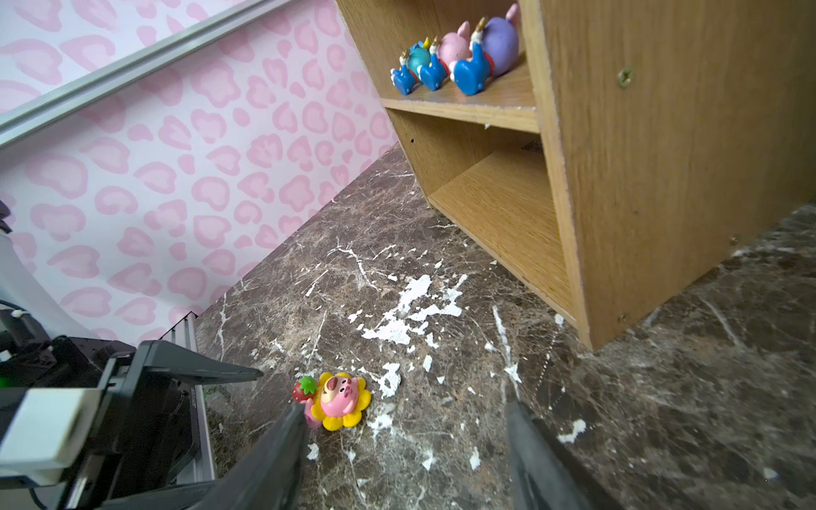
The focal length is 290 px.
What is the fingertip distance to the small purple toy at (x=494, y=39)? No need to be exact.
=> It's 192 mm.
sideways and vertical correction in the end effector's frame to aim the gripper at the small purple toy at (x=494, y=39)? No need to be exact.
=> It's 51 mm to the right and 119 mm up in the gripper's frame.
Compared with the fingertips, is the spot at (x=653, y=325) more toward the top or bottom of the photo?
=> The spot at (x=653, y=325) is nearer the top of the photo than the fingertips.
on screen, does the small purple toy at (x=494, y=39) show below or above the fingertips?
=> In the photo, the small purple toy at (x=494, y=39) is above the fingertips.
